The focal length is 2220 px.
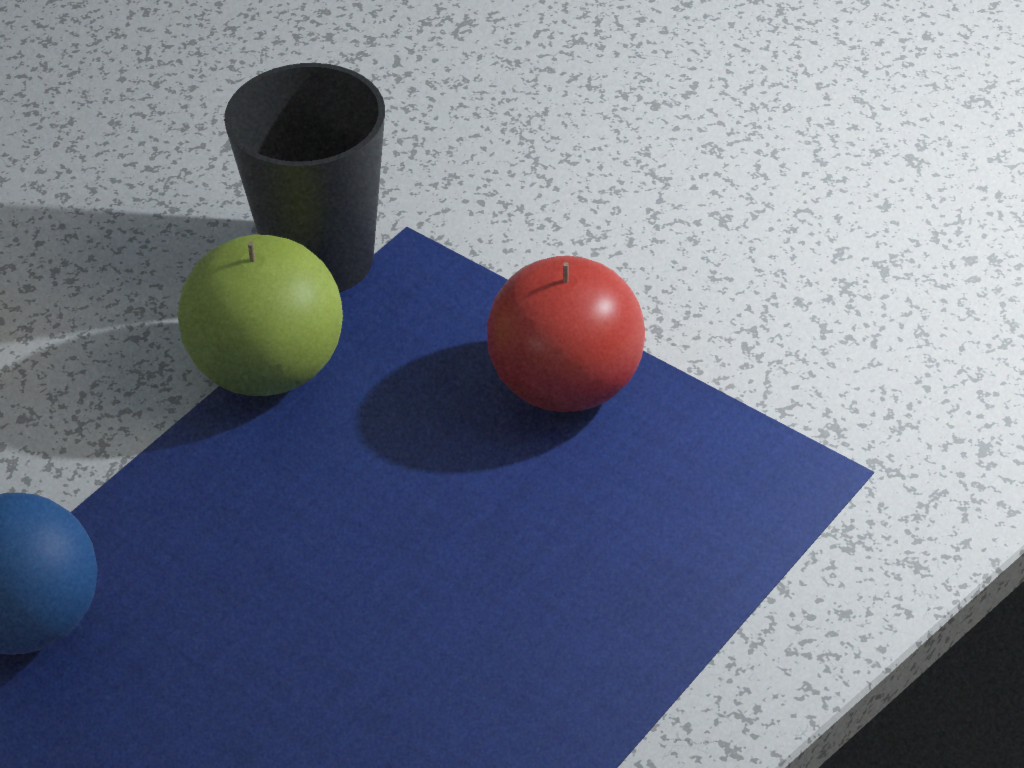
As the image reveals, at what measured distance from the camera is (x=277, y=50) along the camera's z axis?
47.70 inches

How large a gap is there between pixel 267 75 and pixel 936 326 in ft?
1.11

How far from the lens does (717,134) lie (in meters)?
1.16

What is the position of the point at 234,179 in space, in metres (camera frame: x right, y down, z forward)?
(-0.142, -0.105, 1.139)

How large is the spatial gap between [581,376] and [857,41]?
332mm

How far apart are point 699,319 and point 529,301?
0.12m

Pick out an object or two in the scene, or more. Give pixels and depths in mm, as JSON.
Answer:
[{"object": "cup", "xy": [315, 190], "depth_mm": 1016}]

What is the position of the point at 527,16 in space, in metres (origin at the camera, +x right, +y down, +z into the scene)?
(0.009, -0.203, 1.229)

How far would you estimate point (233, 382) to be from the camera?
3.284ft

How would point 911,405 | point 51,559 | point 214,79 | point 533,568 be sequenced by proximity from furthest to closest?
point 214,79 > point 911,405 > point 533,568 > point 51,559

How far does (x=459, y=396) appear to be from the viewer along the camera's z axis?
1.03m

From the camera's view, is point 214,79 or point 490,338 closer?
point 490,338

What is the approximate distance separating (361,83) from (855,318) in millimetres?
260

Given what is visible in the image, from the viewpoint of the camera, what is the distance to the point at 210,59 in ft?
3.96

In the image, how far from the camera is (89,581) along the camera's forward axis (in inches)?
35.84

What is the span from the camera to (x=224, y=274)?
3.250 ft

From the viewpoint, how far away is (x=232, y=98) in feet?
3.40

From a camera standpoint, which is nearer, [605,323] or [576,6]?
[605,323]
